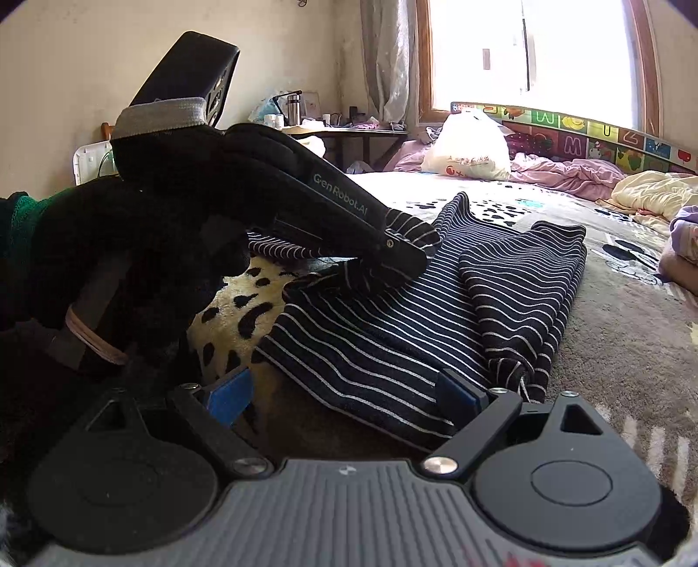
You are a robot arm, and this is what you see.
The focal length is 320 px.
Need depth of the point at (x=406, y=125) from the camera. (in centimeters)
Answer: 196.2 cm
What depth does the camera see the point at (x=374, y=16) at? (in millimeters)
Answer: 1641 mm
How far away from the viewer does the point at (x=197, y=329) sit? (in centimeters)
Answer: 26.9 cm
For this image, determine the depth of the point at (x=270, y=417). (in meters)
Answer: 0.192 m
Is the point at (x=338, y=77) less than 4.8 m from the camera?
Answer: yes
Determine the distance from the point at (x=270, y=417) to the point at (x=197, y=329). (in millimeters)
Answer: 123 mm
